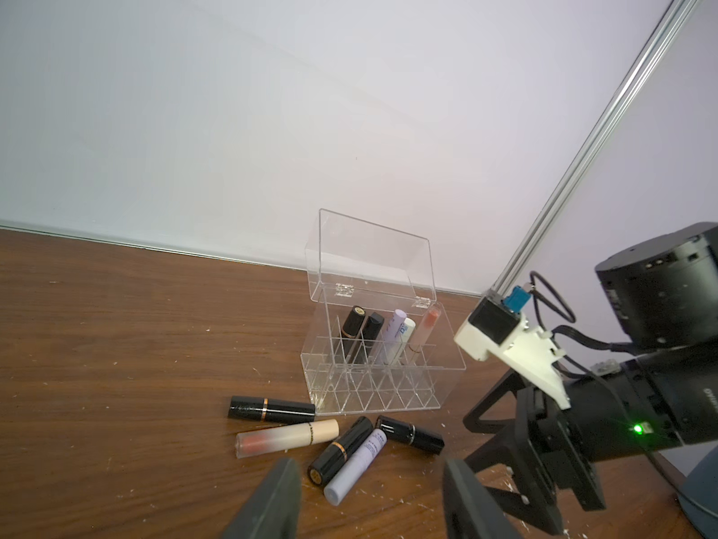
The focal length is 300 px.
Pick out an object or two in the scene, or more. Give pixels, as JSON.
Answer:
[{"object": "clear organizer", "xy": [378, 397]}]

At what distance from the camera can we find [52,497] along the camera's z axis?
19.2cm

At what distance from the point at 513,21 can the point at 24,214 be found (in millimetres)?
775

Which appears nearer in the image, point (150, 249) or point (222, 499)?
point (222, 499)

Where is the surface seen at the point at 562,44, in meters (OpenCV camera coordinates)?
(0.377, -0.386, 0.579)

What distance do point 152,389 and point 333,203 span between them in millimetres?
389

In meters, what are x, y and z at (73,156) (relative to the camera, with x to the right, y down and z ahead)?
(-0.365, -0.134, 0.412)

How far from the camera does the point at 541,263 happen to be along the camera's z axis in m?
0.764

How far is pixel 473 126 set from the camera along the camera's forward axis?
59.6 centimetres

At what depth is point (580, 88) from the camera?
0.643 m

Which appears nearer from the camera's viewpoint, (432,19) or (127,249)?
(127,249)

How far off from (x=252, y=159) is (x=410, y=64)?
286mm

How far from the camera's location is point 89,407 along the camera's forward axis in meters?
0.248

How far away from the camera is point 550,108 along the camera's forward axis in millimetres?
641

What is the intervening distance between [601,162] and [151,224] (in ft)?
2.963

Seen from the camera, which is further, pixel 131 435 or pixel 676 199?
pixel 676 199

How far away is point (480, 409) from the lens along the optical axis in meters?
0.314

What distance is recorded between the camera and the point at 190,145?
1.481ft
